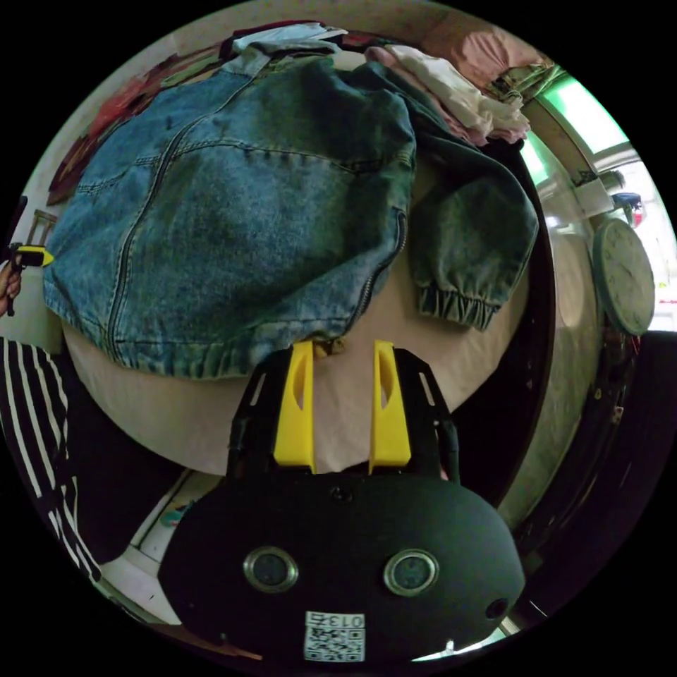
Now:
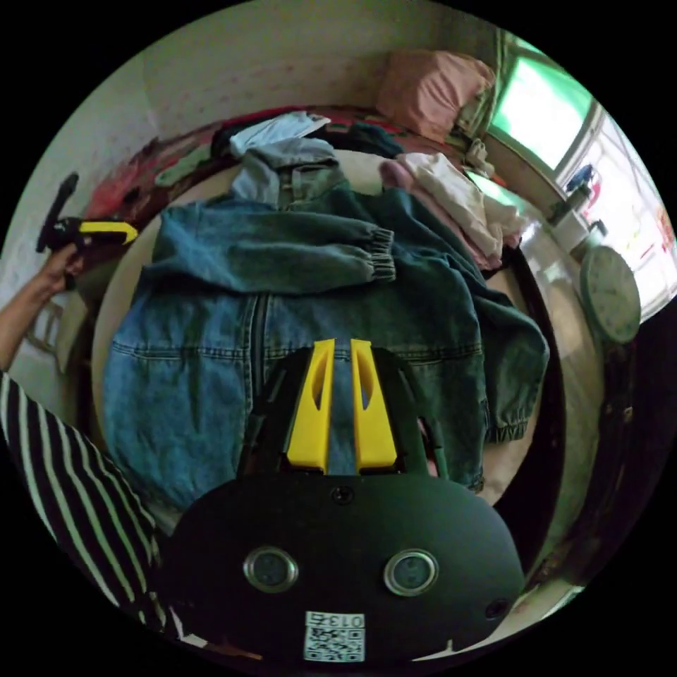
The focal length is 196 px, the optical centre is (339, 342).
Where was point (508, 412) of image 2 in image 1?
[460, 274]
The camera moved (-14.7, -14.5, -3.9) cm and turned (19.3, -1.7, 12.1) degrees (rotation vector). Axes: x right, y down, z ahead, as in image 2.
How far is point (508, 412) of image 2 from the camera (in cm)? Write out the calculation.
In image 1: (460, 274)
Lens distortion: too large to triangulate
Estimated depth ≈ 22.6 cm
